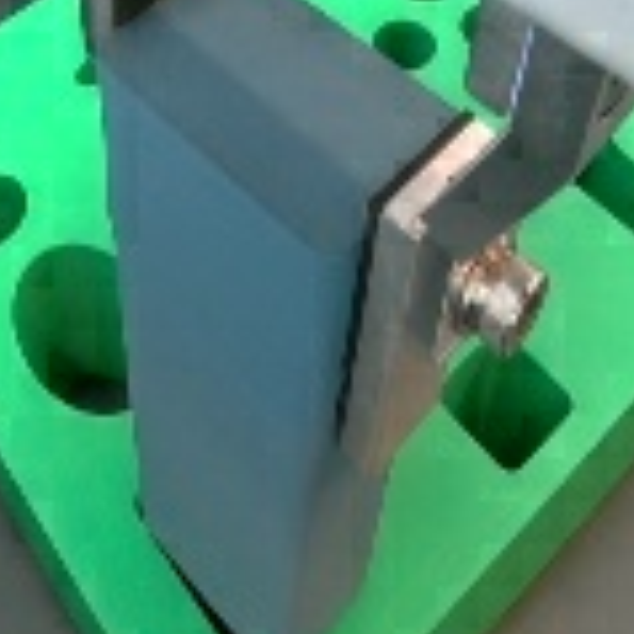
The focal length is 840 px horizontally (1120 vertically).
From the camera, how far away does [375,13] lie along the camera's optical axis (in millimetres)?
314

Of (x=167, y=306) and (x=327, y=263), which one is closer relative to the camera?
(x=327, y=263)

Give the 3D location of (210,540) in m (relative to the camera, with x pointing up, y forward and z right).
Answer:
(-0.035, 0.171, -0.022)

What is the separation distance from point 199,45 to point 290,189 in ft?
0.092

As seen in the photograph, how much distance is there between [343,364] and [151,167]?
3.7cm

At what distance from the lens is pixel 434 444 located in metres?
0.221

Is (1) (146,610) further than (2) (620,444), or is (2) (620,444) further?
(2) (620,444)

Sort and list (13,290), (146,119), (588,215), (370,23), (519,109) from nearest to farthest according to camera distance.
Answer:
1. (519,109)
2. (146,119)
3. (13,290)
4. (588,215)
5. (370,23)

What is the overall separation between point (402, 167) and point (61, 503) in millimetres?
129

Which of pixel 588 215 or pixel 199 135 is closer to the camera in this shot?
pixel 199 135

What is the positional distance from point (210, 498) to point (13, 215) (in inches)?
5.91

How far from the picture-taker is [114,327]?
0.899 ft

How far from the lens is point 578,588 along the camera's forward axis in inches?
10.10

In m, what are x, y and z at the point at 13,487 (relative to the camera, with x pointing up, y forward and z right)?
(-0.035, 0.222, -0.084)

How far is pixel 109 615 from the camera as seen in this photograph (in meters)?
0.192

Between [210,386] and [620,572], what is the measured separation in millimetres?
167

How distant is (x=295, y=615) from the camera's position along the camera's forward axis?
0.539 feet

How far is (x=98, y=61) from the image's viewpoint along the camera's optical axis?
5.16 inches

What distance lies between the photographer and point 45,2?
31.7cm

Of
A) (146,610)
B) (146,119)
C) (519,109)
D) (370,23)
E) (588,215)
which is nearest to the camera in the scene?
(519,109)

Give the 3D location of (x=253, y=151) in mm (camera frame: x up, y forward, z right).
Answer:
(17, 120, -9)

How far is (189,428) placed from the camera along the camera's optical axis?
0.515ft

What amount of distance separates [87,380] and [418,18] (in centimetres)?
15.1
